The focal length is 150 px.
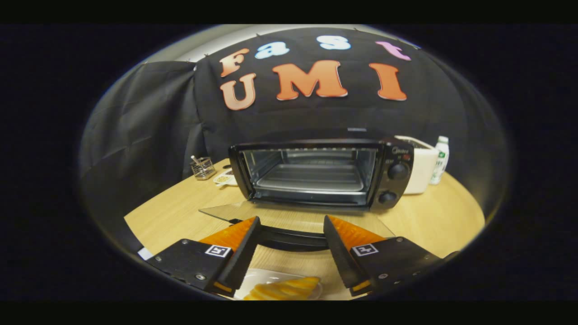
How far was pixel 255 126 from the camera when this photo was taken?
889mm

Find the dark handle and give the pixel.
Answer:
(291, 239)

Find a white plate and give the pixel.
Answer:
[252, 277]

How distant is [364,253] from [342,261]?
0.76 inches

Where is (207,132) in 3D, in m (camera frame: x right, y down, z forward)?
(-0.732, -0.318, 1.049)

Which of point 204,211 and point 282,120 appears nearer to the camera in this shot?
point 204,211

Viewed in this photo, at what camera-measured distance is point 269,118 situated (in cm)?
83.5

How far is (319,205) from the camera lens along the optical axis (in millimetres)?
293

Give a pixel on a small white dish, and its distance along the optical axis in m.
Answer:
(224, 179), 0.556 m

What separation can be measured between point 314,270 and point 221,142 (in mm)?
1150

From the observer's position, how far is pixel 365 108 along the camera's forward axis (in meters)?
0.627

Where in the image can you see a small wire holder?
(203, 168)

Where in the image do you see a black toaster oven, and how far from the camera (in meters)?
[389,171], 0.201 meters

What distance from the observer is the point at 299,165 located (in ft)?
1.442

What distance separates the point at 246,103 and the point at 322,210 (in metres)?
0.865

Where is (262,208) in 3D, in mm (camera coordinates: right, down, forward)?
(-80, 129, 358)

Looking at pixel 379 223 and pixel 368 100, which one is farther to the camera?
pixel 368 100

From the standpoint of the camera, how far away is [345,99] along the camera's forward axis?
643mm

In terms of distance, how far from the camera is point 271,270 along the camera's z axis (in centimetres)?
17.8

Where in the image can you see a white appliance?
(421, 169)

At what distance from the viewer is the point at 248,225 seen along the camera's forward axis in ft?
0.405

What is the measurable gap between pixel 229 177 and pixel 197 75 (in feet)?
3.663

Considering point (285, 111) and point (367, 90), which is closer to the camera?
point (367, 90)
